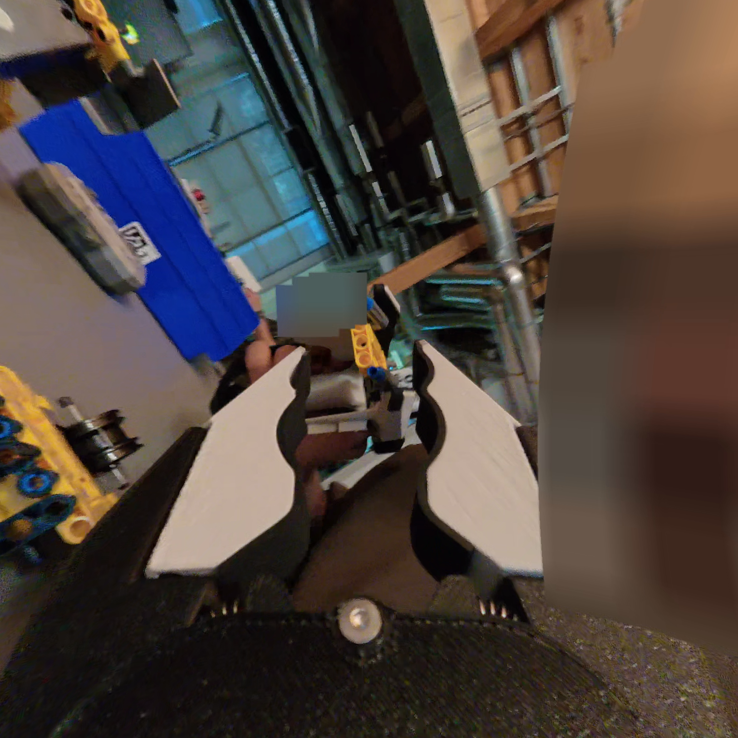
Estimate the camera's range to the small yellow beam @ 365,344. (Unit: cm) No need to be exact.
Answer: approx. 17 cm
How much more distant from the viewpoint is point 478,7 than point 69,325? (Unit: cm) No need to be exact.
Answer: approx. 255 cm
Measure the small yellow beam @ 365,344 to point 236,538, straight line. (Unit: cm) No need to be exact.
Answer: approx. 11 cm
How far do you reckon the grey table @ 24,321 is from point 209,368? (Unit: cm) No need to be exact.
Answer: approx. 36 cm
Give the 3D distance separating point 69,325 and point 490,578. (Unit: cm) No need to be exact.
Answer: approx. 28 cm
